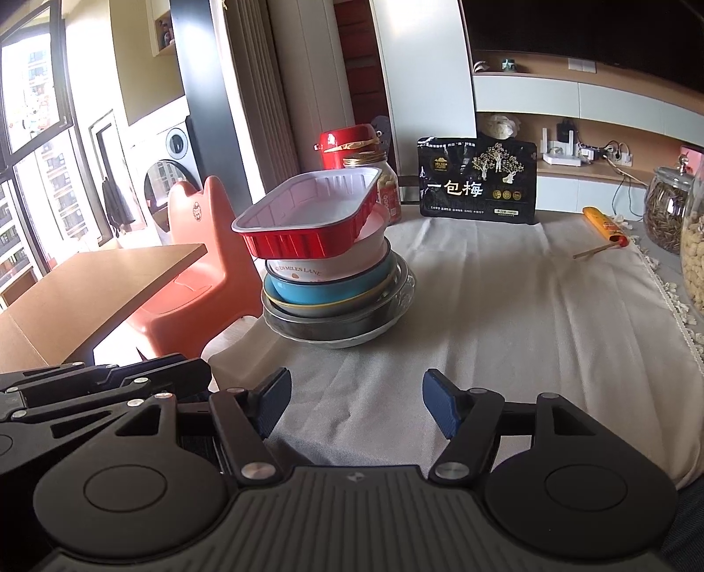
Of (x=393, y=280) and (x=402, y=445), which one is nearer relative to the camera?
(x=402, y=445)

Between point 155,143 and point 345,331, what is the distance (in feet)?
6.386

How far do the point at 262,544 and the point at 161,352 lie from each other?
811 millimetres

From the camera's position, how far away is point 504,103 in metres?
1.346

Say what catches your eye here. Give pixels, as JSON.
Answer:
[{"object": "red tray", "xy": [308, 220]}]

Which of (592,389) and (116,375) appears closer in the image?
(116,375)

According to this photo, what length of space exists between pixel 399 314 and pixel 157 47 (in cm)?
267.1

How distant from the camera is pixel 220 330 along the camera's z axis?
79.6 cm

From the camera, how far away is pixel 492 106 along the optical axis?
1.378m

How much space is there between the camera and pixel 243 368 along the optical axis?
36.5cm

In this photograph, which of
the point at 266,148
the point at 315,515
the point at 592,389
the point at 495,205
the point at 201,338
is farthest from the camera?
the point at 266,148

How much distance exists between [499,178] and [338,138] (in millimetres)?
928

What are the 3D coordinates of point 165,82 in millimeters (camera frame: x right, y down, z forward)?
(-1394, -1568, 1725)

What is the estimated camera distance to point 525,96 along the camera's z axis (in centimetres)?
127.9

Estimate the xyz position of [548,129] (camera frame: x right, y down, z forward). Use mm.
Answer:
(1178, -1018, 1558)

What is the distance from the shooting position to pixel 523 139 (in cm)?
161.4

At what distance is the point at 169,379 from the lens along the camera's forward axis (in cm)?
14.1

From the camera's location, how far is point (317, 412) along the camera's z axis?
0.992 ft
